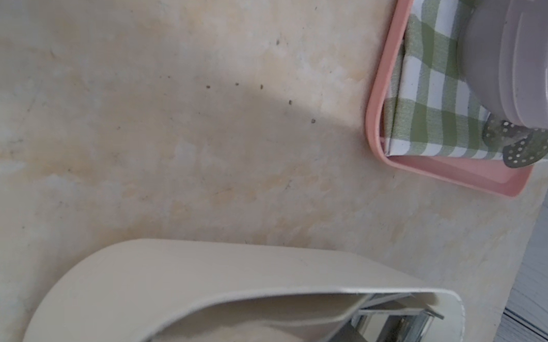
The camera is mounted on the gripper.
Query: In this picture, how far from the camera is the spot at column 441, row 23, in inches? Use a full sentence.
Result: From where the picture was taken, the spot at column 441, row 23 is about 10.3 inches away.
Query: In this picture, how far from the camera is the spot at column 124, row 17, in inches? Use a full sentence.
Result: From where the picture was taken, the spot at column 124, row 17 is about 5.1 inches away.
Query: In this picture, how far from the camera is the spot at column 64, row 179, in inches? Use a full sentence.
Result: From where the picture was taken, the spot at column 64, row 179 is about 5.0 inches away.
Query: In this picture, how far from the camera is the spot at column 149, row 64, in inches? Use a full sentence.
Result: From where the picture was taken, the spot at column 149, row 64 is about 5.5 inches away.
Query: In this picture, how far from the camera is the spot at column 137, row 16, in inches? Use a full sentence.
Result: From where the picture was taken, the spot at column 137, row 16 is about 5.2 inches away.
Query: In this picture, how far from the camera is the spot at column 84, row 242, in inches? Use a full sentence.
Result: From where the picture was taken, the spot at column 84, row 242 is about 5.5 inches away.
